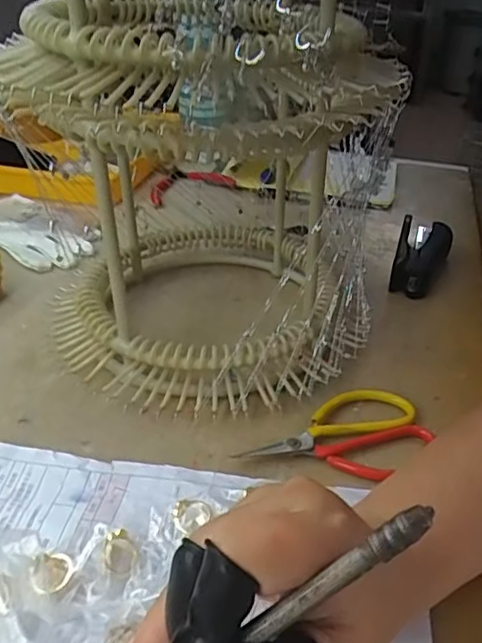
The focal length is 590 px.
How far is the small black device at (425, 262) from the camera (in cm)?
58.2
